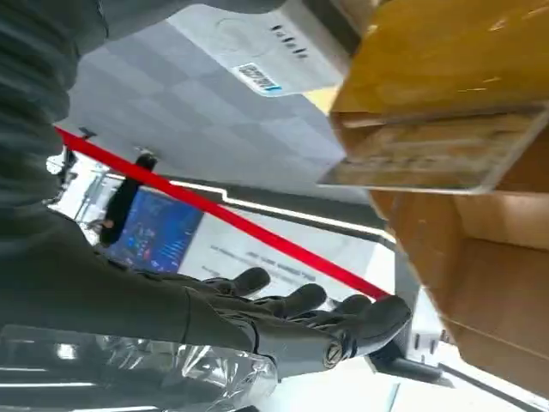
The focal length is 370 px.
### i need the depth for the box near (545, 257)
7.0 in

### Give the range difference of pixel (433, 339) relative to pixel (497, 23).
44.2 in

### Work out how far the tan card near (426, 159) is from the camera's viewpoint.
3.7 in

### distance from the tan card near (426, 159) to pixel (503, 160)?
0.8 in

